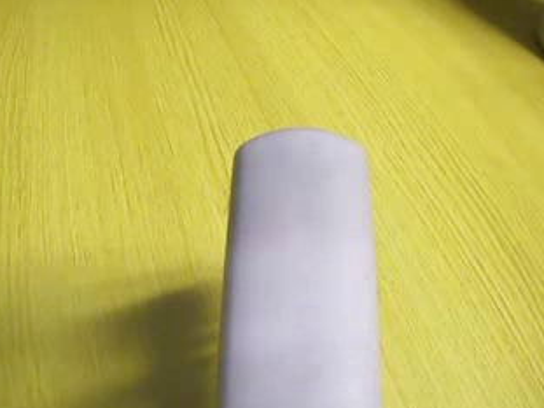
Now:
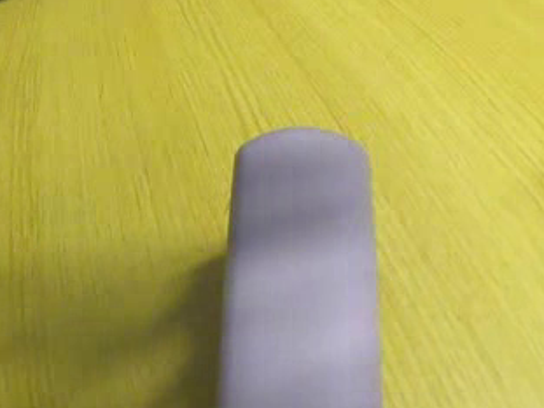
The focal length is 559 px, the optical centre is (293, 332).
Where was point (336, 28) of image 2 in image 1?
[288, 66]
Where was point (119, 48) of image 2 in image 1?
[102, 55]
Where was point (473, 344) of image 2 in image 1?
hidden
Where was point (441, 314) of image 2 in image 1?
hidden
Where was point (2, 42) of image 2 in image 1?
out of view
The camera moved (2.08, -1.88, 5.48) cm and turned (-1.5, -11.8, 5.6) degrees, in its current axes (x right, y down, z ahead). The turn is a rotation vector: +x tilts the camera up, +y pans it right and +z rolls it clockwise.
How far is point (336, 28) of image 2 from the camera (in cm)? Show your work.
Same point in image 1: (288, 66)
Lens distortion: too large to triangulate
Depth by eye ≈ 26.8 cm
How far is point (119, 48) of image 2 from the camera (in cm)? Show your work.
Same point in image 1: (102, 55)
Lens distortion: too large to triangulate
Depth by eye ≈ 27.9 cm
